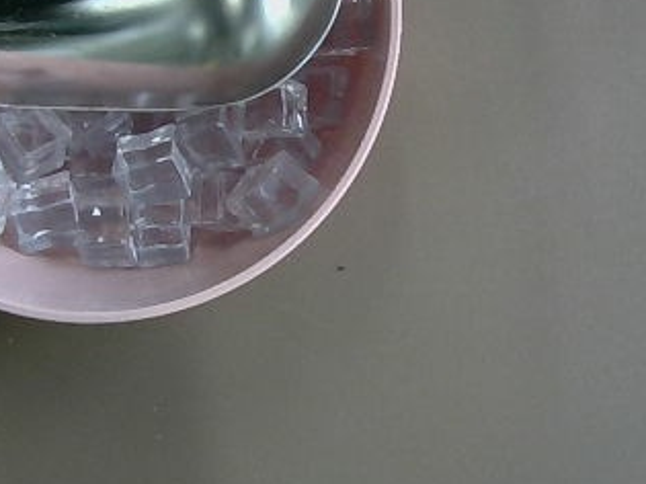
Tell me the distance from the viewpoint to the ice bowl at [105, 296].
It's roughly 32.8 cm from the lens.
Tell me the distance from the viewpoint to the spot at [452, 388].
It's roughly 40.4 cm from the lens.
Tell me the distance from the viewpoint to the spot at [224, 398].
It's roughly 40.5 cm from the lens.
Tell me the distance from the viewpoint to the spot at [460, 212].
It's roughly 40.4 cm from the lens.
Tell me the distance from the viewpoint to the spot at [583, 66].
It's roughly 40.3 cm from the lens.
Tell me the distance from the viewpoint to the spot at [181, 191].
It's roughly 34.8 cm from the lens.
